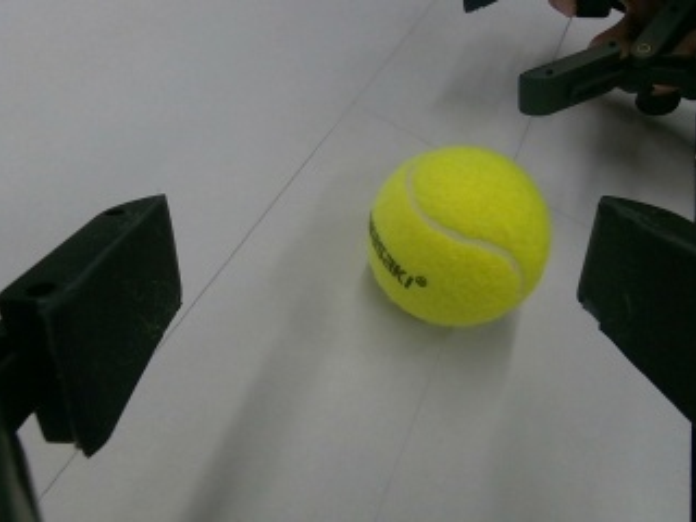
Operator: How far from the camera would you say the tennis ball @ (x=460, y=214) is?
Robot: The depth of the tennis ball @ (x=460, y=214) is 0.146 meters.
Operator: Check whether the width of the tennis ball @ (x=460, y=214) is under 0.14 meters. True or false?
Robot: True.
